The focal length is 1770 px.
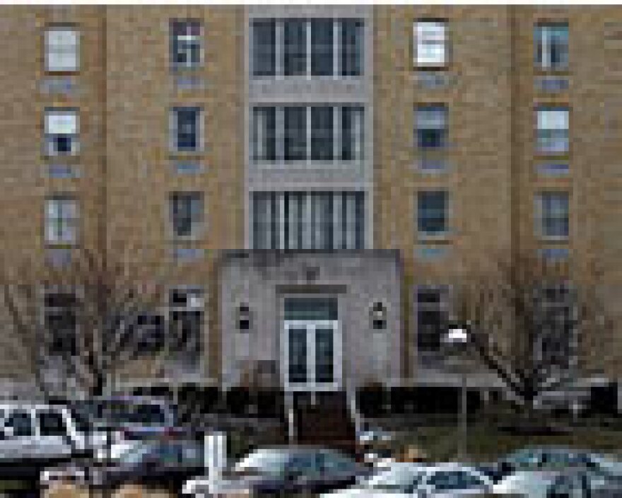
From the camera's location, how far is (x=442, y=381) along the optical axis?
57.1 meters

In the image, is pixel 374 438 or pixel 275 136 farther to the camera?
pixel 275 136

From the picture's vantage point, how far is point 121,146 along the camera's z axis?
57.5 metres

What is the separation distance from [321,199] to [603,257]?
957cm

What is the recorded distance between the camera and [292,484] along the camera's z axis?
117ft

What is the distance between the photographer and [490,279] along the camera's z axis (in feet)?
187

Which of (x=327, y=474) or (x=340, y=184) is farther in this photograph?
(x=340, y=184)

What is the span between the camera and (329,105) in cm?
5734

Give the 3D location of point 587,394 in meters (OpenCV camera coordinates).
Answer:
(8.85, 4.65, 56.72)

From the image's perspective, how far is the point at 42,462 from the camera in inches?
1532

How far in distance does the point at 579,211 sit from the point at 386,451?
16226 mm

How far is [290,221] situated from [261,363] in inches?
187

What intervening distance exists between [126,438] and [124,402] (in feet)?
7.66

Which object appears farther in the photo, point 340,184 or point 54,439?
point 340,184

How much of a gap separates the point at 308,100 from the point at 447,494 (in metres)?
25.9

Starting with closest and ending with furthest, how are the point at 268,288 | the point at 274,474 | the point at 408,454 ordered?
the point at 274,474, the point at 408,454, the point at 268,288

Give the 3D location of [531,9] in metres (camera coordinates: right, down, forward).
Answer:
(7.33, -7.97, 59.03)

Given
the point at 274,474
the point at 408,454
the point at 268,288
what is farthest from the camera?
the point at 268,288

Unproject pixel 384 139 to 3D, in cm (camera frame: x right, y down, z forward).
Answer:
(240, -354, 5753)

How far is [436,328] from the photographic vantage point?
188 feet

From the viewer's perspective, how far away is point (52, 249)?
2317 inches

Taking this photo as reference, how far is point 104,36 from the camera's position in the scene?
58.9 meters

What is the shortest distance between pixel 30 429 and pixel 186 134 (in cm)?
1999
